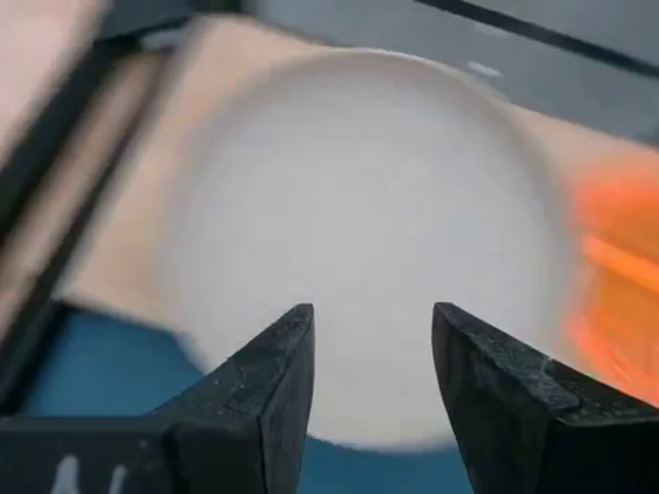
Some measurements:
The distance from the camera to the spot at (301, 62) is 0.25 metres.
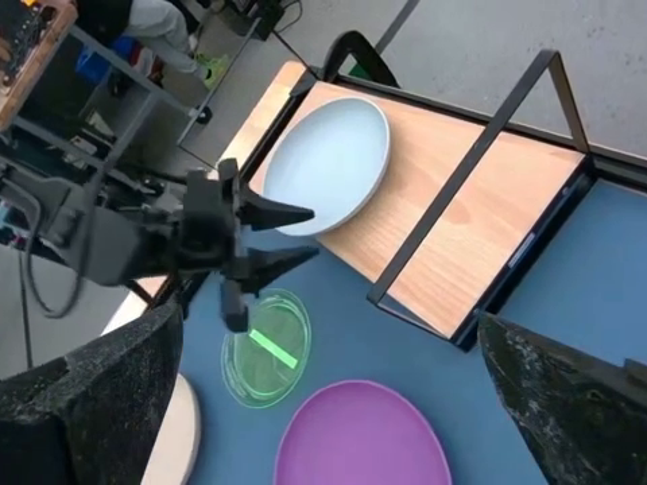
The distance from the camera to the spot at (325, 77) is 0.67 metres.
